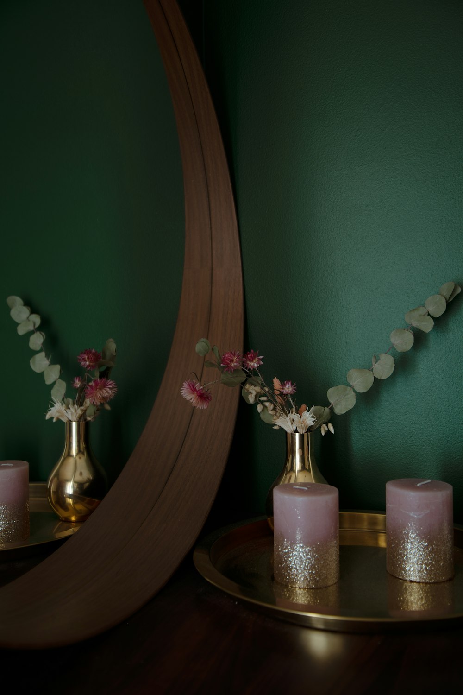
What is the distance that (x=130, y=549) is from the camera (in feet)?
2.40

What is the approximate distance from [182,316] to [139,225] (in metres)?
0.22

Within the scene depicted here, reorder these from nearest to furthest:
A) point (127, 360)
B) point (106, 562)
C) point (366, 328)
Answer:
1. point (106, 562)
2. point (366, 328)
3. point (127, 360)

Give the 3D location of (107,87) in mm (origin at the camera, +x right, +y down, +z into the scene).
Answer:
(-241, -506, 1079)

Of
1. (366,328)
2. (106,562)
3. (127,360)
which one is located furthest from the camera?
(127,360)

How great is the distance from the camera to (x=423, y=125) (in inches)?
31.5

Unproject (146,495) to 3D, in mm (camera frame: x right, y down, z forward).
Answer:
(-129, 224, 836)

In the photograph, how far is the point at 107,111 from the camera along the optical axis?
42.6 inches

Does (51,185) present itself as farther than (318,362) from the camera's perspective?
Yes

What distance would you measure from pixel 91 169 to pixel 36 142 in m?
0.16

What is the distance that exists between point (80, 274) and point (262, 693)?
852mm

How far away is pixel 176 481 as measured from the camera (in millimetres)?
842

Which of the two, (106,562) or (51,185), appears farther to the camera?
(51,185)

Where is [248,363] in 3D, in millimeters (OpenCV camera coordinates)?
(24, 23, 788)

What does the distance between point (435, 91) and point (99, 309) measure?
690 mm

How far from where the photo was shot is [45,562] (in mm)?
708

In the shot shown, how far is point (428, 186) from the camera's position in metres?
0.80

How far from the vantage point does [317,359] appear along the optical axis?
2.90 feet

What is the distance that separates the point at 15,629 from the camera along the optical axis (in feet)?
1.73

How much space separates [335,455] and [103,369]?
1.39ft

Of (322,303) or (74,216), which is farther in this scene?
(74,216)

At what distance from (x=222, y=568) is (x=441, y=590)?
0.26 m

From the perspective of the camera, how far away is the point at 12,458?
1179mm
